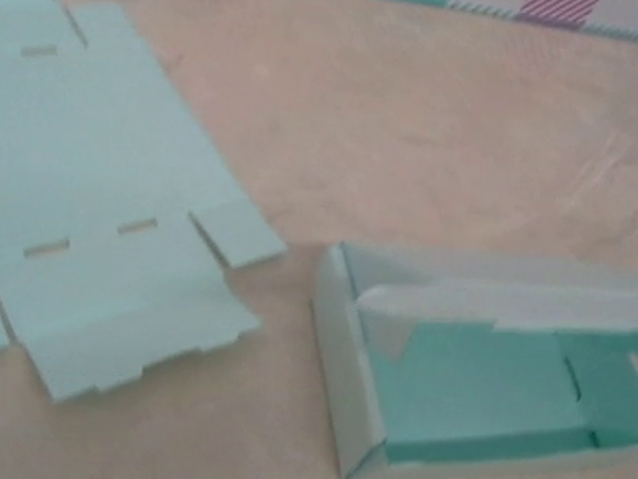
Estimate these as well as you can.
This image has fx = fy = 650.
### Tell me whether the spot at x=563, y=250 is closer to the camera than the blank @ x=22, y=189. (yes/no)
No

